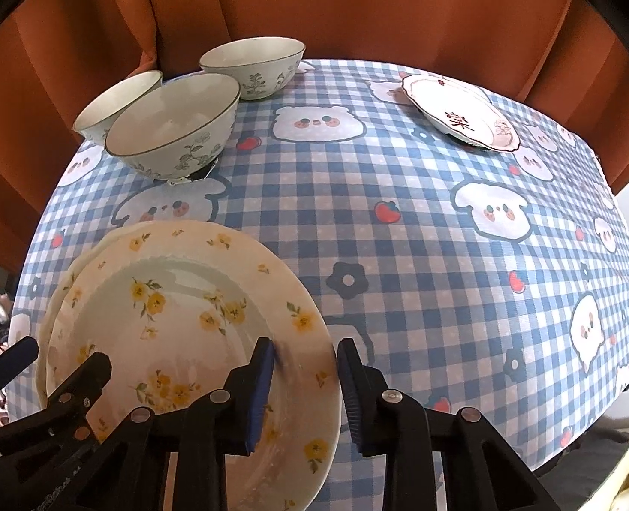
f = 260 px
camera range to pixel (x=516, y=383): 5.9 in
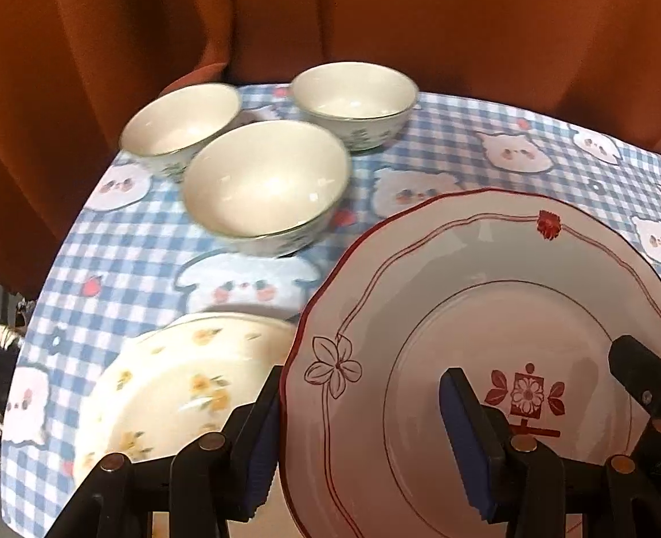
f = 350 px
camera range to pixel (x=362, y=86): 13.6 in
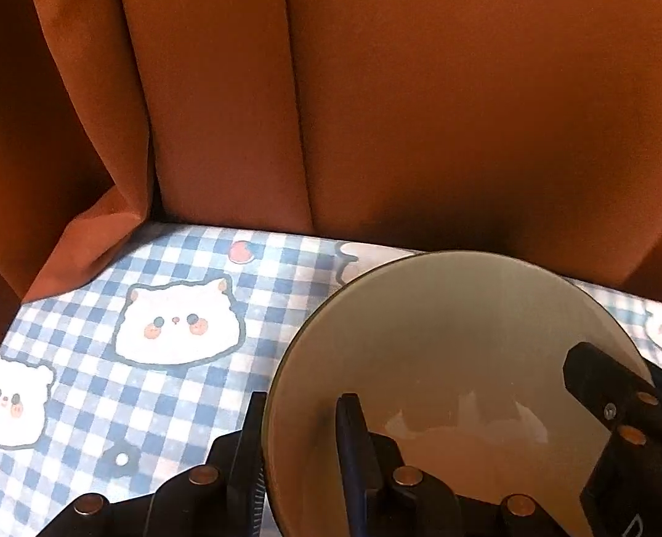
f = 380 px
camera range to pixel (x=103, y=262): 11.1 in
